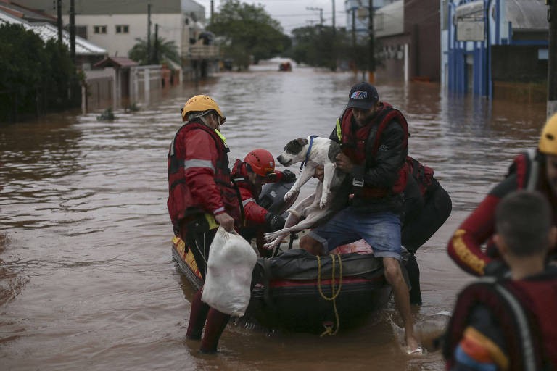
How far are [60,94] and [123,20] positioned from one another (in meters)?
46.5

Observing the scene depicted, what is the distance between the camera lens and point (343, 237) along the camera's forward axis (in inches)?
252

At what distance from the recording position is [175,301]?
25.3 feet

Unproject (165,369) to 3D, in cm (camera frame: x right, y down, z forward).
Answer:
(-78, 128, 596)

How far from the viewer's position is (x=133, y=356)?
20.6ft

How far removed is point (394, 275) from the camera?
19.9 ft

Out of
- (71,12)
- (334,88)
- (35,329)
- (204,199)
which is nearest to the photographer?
(204,199)

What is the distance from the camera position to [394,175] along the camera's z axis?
19.9ft

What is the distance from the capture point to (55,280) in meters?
8.37

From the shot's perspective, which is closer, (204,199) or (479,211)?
(479,211)

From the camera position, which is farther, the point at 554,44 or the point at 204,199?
the point at 554,44

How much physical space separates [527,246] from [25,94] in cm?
2814

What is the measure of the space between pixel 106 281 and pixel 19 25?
932 inches

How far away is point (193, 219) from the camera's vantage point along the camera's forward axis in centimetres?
609

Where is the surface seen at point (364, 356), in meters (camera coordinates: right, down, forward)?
(0.62, 1.22, 6.18)

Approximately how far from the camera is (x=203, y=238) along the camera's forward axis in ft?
20.0

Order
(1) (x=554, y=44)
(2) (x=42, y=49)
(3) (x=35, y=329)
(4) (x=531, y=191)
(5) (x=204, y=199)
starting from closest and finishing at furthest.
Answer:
(4) (x=531, y=191), (5) (x=204, y=199), (3) (x=35, y=329), (1) (x=554, y=44), (2) (x=42, y=49)

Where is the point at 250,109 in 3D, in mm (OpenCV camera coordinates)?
(-1112, -3047, 34312)

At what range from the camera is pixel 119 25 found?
78938 mm

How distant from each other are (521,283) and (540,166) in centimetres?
80

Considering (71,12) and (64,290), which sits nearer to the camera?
(64,290)

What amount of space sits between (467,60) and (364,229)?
151ft

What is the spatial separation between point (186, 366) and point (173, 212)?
3.54 feet
